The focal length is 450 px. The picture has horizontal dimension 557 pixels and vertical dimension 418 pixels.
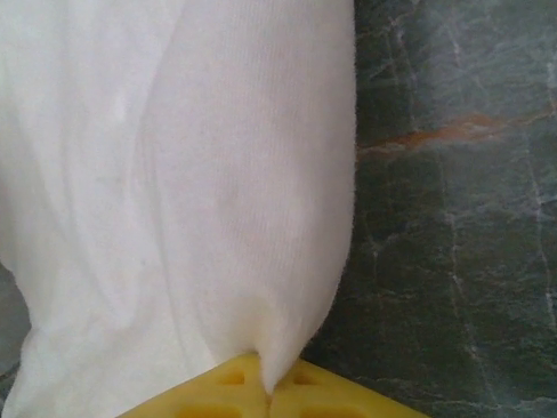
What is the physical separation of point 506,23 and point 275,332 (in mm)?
81

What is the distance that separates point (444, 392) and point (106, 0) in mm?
157

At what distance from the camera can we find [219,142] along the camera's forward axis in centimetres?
9.7

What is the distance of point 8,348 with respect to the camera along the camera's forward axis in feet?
0.846

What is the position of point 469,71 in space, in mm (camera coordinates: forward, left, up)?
(100, -43, 31)

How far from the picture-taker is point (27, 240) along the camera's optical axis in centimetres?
19.9

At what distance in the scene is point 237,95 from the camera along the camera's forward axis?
0.305ft

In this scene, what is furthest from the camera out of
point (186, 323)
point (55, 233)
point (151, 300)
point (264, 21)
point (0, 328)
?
point (0, 328)

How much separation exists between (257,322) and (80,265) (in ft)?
0.362

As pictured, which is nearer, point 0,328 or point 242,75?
point 242,75

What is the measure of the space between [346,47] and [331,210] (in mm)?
35

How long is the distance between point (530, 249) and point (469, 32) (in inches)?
1.96

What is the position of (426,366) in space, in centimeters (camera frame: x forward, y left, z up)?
(11.5, -3.8, -4.0)

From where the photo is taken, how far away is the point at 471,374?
0.108 m

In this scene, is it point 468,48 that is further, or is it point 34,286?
point 34,286

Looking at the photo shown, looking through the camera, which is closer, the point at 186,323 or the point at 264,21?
the point at 264,21

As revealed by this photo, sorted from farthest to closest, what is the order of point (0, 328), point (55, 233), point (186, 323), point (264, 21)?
point (0, 328) > point (55, 233) > point (186, 323) > point (264, 21)

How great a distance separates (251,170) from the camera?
0.308 feet

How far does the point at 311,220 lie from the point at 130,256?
9.2cm

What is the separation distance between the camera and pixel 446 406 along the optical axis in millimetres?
113

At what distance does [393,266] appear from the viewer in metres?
0.116

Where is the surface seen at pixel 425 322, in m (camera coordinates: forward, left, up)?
(0.113, -0.037, -0.029)

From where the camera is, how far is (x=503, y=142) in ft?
0.322
